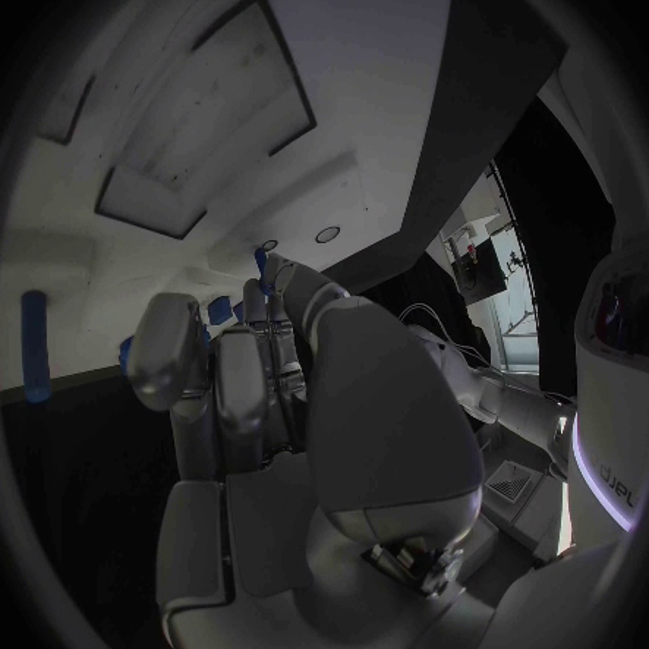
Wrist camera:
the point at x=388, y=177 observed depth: 13 centimeters
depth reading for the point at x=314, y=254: 19 centimeters
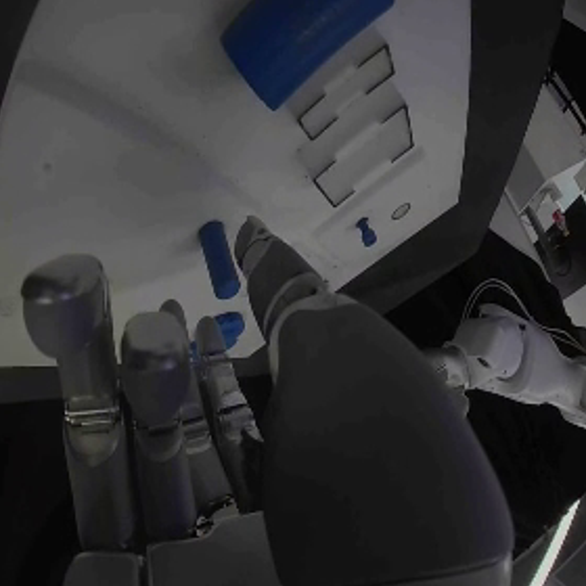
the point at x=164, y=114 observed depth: 11 centimeters
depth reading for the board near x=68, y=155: 9 centimeters
